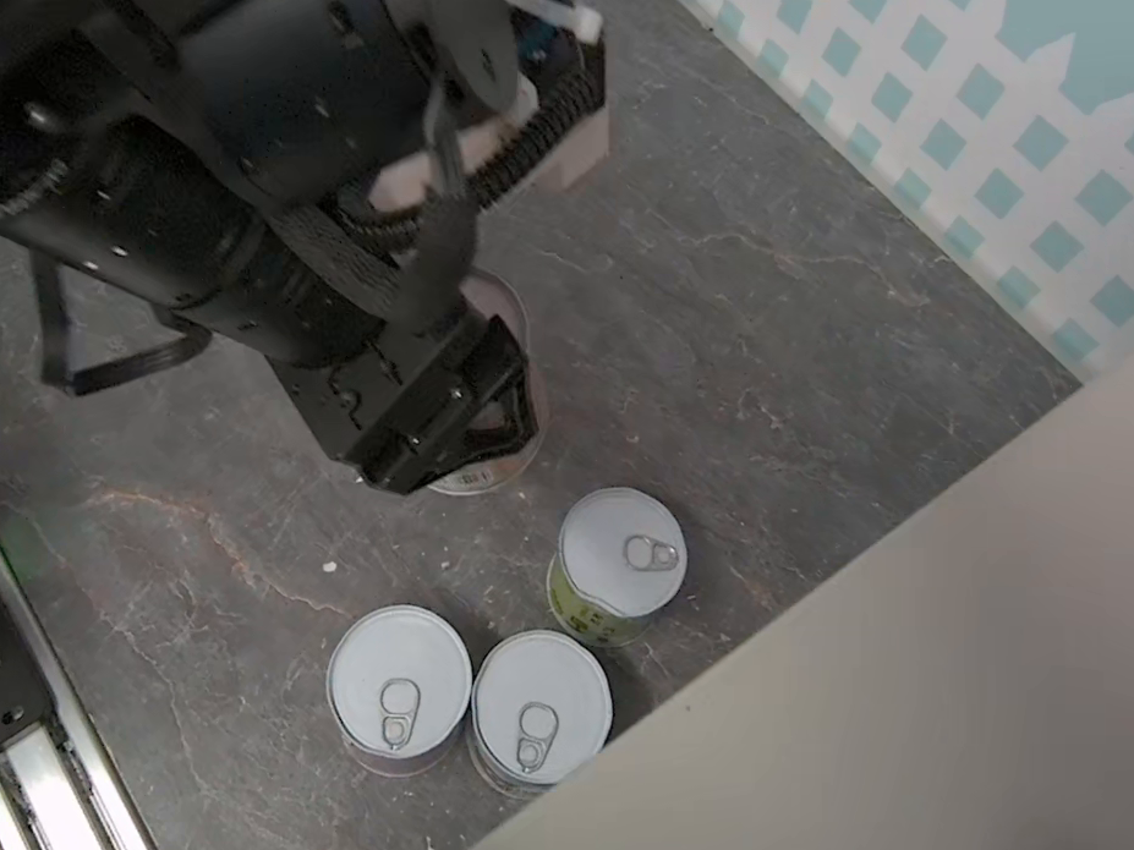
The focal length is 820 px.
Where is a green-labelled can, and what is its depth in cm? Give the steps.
Pixel: (617, 572)
Edges: (565, 522), (661, 608)
Apparent span = √((661 − 565)² + (608 − 522)²) = 129 px
True span ≈ 7.2 cm
Distance = focal length × true span ÷ apparent span = 820 × 7.2 ÷ 129 = 45.8 cm
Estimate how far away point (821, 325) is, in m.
0.643
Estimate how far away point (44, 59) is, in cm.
16.4
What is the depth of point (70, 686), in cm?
47.1
